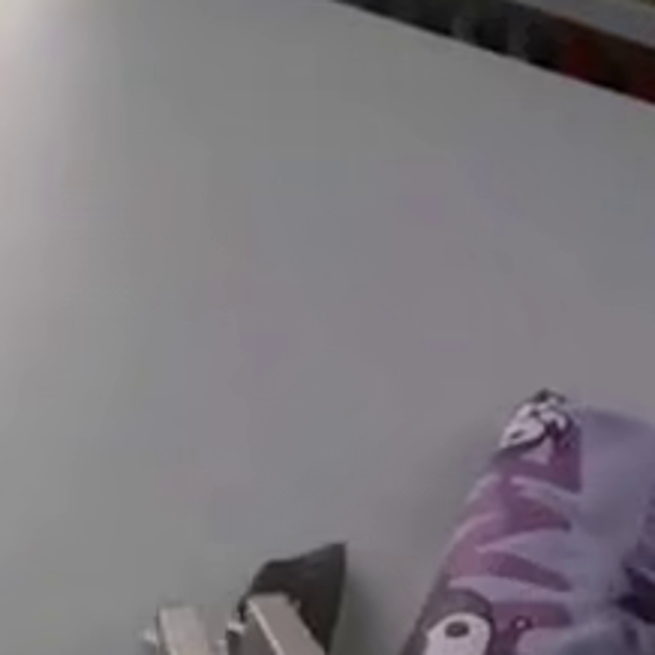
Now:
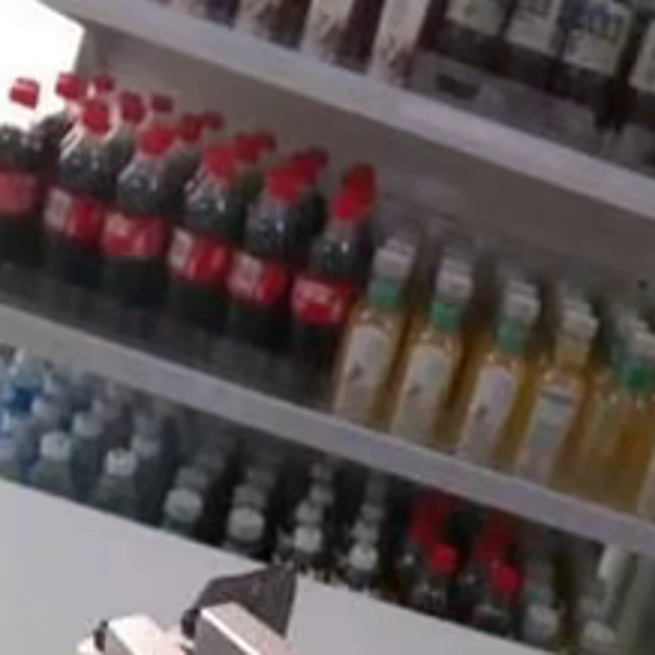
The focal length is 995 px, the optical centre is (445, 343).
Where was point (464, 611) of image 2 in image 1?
hidden
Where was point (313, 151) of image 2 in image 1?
out of view
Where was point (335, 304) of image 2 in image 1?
out of view
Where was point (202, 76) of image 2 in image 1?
out of view
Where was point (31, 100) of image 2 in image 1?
out of view
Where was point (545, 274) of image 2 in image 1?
out of view
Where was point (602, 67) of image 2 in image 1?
out of view
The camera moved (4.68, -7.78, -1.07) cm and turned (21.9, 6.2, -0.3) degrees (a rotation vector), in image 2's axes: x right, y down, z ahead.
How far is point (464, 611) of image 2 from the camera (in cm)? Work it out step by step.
Same point in image 1: hidden, so can't triangulate
Estimated depth ≈ 113.9 cm
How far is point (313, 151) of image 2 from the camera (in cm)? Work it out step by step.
Same point in image 1: out of view, so can't triangulate
Estimated depth ≈ 130.9 cm
